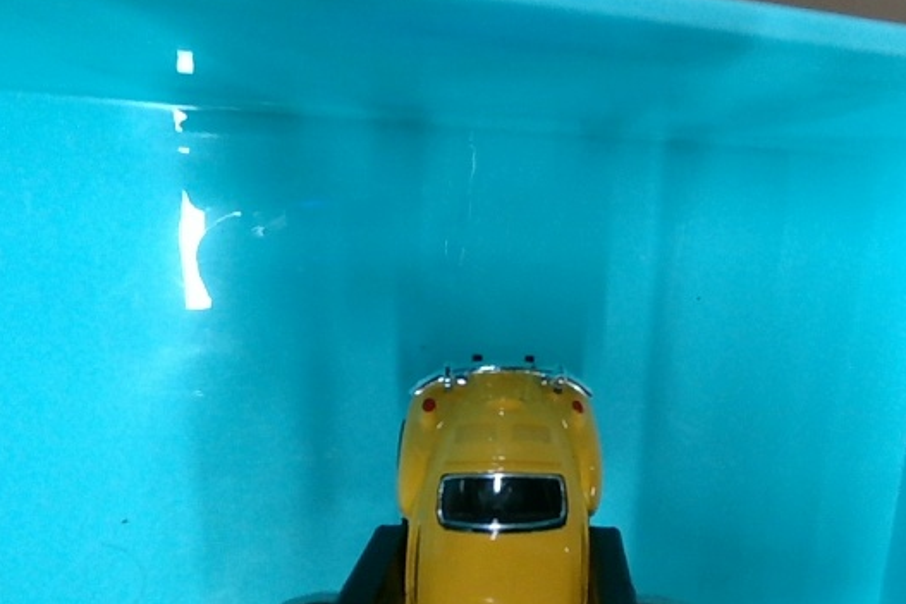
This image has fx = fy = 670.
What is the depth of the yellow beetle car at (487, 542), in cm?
13.8
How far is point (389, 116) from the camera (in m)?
0.16
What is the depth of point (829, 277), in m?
0.21
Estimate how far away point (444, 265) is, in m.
0.18
